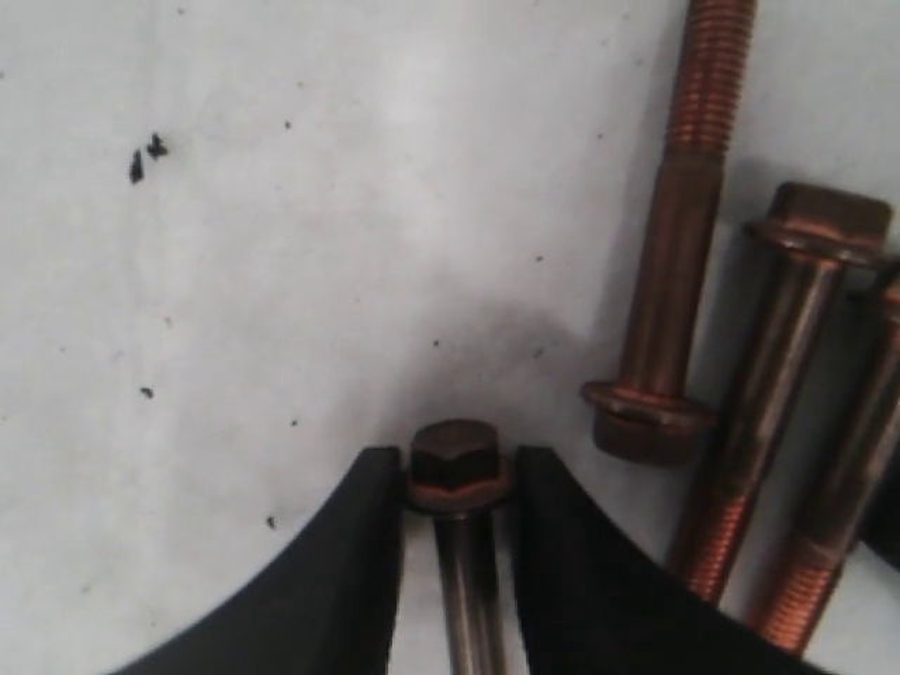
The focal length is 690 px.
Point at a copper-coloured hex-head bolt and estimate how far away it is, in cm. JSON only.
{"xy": [826, 231], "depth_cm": 9.9}
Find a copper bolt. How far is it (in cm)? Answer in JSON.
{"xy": [644, 422], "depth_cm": 10.5}
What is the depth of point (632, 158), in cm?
11.2
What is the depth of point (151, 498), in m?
0.13
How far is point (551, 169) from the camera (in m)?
0.11
